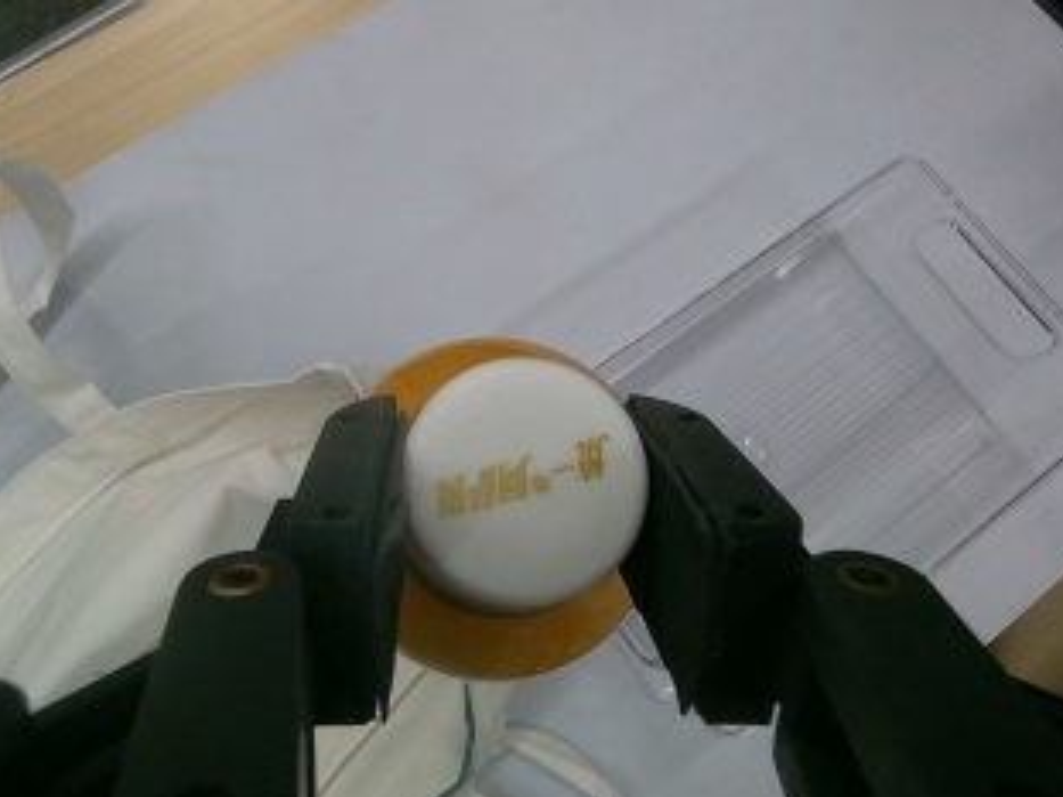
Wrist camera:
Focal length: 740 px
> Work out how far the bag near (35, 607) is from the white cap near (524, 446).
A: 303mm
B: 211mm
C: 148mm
A
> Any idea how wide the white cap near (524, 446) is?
29mm.
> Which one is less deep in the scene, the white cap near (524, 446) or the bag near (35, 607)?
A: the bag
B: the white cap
B
